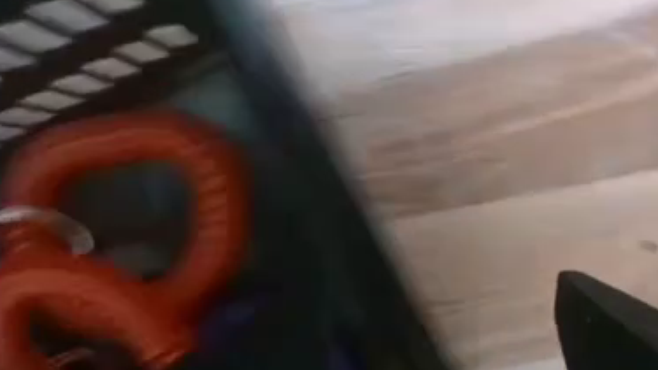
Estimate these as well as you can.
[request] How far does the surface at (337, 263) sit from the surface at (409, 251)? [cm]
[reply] around 1.8cm
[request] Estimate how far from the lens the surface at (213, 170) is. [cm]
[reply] around 11.9cm
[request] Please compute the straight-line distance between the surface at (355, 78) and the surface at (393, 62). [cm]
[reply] around 0.9cm
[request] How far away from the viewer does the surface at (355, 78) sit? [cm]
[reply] around 13.0cm
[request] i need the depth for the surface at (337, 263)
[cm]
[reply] around 13.4cm
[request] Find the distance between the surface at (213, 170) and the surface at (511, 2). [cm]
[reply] around 7.5cm
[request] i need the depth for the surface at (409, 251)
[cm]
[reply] around 13.6cm
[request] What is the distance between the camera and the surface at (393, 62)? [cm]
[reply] around 12.9cm
